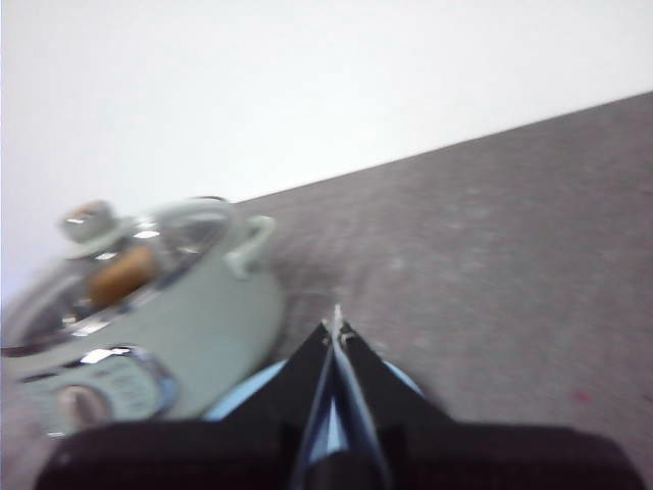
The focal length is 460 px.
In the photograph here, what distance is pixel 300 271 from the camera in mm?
587

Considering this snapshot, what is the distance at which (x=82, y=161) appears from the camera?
97.1 centimetres

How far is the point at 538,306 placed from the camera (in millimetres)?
373

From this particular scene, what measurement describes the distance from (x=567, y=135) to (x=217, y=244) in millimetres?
497

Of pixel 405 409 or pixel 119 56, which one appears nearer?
pixel 405 409

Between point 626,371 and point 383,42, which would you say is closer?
point 626,371

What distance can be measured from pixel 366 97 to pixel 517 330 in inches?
19.83

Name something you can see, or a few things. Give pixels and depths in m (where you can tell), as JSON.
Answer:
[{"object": "steamer", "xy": [144, 327], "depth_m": 0.344}, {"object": "plate", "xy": [233, 399]}]

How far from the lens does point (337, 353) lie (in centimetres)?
11.5

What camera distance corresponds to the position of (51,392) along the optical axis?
344 mm

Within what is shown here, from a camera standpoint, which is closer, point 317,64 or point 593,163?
point 593,163

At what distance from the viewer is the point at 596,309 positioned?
348mm

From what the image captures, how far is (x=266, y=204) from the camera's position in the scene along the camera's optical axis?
0.87 metres

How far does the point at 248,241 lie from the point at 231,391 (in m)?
0.13

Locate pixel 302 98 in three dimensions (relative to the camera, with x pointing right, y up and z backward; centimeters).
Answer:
(-5.4, 24.6, -78.0)

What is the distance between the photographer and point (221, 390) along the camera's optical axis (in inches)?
15.20

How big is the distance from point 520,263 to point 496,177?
8.02 inches

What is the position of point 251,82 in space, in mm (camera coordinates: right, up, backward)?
(-142, 275, -787)
